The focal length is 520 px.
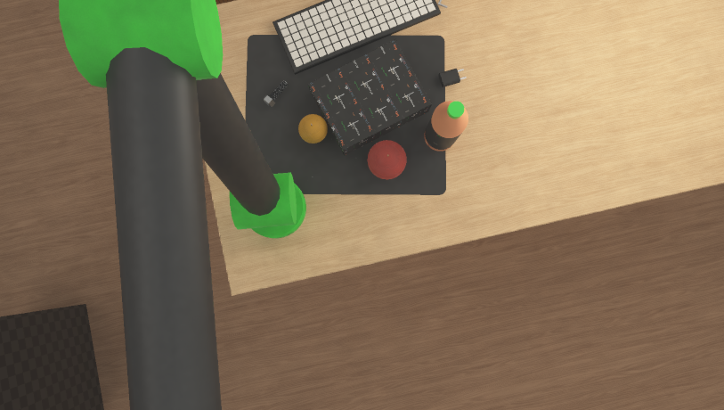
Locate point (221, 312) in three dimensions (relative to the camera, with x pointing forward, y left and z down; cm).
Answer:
(186.5, 50.3, 38.3)

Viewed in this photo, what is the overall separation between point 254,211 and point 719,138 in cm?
102.4

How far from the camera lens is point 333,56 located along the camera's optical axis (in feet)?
3.841

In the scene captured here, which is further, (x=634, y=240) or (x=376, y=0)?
(x=634, y=240)

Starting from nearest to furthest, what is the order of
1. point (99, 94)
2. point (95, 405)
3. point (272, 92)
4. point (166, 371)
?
point (166, 371)
point (272, 92)
point (95, 405)
point (99, 94)

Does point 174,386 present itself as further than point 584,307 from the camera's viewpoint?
No

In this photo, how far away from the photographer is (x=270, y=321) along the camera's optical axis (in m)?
1.862

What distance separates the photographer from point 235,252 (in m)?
1.138

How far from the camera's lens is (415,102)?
3.648 ft

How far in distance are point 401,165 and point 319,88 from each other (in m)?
0.240

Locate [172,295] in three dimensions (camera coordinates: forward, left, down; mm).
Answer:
(443, 161, 77)

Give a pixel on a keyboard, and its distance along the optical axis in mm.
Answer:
[348, 24], 1174 mm

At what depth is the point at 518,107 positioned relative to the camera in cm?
117.2

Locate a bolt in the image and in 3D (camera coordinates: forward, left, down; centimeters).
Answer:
[274, 94], at (115.4, 19.3, -24.5)

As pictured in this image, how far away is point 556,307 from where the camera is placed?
1866mm

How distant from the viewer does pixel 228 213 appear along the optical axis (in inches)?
45.16

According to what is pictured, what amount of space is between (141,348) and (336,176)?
74.8 centimetres

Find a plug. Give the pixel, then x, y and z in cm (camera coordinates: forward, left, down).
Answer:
(450, 77), at (115.8, -19.5, -28.1)

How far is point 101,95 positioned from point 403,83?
136.2 cm

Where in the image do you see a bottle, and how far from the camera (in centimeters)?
[446, 125], 99.8 centimeters

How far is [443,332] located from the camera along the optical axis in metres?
1.857
